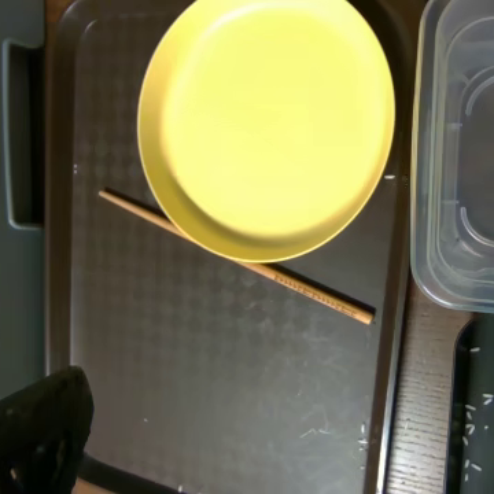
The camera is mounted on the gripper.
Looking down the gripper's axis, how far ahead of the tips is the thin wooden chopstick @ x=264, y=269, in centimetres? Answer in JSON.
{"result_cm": 21.3}
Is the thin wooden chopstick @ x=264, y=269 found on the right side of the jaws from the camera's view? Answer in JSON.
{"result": false}
